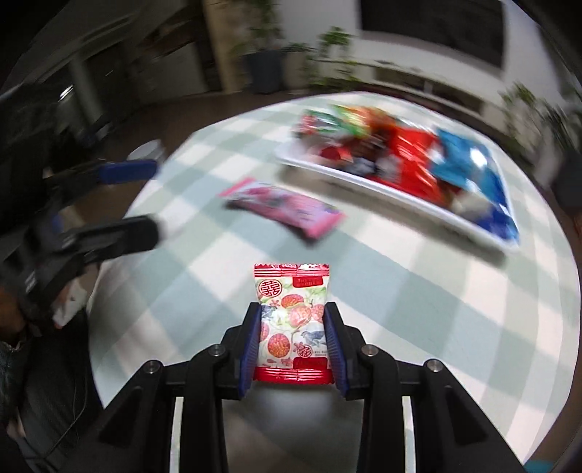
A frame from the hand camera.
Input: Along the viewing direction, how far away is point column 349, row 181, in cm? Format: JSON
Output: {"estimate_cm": 18.5}
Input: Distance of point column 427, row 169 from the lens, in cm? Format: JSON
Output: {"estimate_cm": 16.9}
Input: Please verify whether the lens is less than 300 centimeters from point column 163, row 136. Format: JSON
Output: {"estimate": true}
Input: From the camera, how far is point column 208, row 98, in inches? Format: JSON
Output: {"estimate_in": 96.0}
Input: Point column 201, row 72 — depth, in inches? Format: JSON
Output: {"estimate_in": 88.1}
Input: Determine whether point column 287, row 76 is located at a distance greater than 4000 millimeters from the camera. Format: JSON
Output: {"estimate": false}
